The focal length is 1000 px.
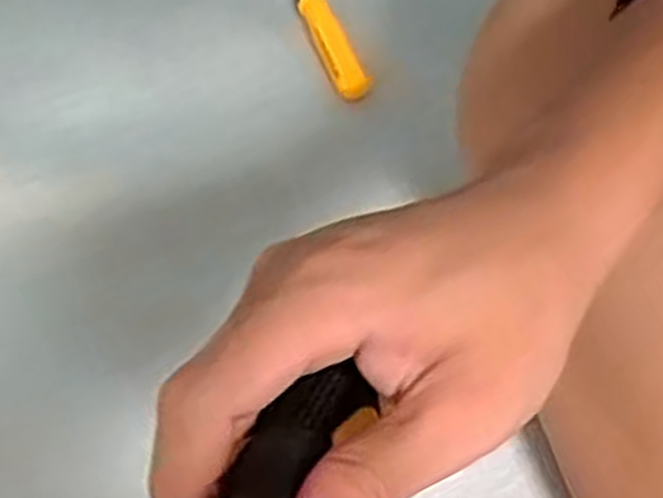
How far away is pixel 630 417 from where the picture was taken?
12.91 inches

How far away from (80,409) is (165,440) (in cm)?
20.6

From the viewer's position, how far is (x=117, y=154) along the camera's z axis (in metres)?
0.483

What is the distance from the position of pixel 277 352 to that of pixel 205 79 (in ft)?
1.064

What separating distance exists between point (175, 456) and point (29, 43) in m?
0.375

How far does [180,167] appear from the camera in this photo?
18.87 inches

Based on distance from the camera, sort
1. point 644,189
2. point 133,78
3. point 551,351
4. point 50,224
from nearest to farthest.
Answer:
point 551,351 → point 644,189 → point 50,224 → point 133,78

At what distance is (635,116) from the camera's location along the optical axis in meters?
0.274

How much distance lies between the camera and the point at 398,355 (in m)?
0.231

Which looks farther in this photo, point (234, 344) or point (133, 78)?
point (133, 78)

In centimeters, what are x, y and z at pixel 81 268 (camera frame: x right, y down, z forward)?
(-11.0, 0.9, 45.0)

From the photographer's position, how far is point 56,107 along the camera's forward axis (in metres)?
0.503

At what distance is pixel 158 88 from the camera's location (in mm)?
514

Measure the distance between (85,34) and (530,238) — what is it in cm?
35.6

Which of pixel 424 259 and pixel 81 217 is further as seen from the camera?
pixel 81 217

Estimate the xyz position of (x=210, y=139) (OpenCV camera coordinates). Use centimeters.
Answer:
(-5.9, -5.3, 49.3)

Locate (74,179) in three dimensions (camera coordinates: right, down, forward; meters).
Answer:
(-0.119, -0.032, 0.472)

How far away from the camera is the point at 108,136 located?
0.492 m

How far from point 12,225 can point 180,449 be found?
0.919 feet

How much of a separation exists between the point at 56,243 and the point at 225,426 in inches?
10.56

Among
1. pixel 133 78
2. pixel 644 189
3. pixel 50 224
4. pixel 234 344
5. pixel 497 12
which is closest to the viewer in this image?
pixel 234 344

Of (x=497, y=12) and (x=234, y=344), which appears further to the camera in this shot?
(x=497, y=12)

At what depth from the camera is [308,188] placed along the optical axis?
1.563 ft
